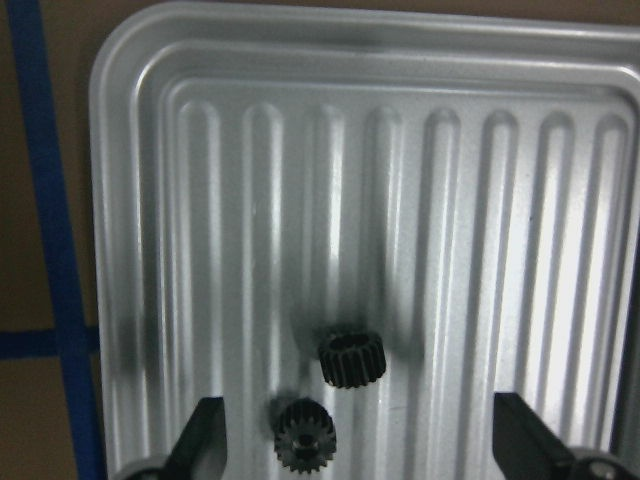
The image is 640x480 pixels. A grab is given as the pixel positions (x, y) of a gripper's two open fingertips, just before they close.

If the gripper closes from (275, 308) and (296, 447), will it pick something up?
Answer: No

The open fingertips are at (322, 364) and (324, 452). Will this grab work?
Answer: No

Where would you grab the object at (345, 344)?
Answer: [[347, 302], [351, 398]]

